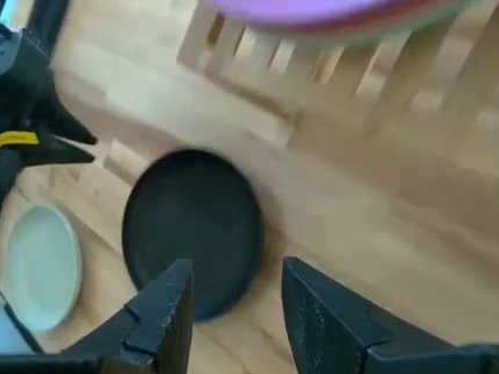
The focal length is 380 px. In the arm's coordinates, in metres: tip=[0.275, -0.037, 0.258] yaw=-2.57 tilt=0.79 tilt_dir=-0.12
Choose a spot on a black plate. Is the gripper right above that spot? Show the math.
Black plate: at (192, 216)
Spot straight below the gripper: (409, 258)
Gap right in the image ≈ -0.221 m
Gap up in the image ≈ 0.048 m
Image right, in the arm's axes = (cos(yaw), sin(yaw)) = (cos(-2.57), sin(-2.57)) = (-0.841, -0.541)
Image up, in the arm's axes = (-sin(yaw), cos(yaw)) = (0.541, -0.841)
Move = gap right × image right + gap up × image up = -0.221 × (-0.841, -0.541) + 0.048 × (0.541, -0.841) = (0.212, 0.079) m
New position = tip + move = (0.275, -0.037) + (0.212, 0.079) = (0.487, 0.042) m
Length of the move = √(0.212² + 0.079²) = 0.226 m
Lined up (within 0.02 m)? 0.226 ≥ 0.02, so no
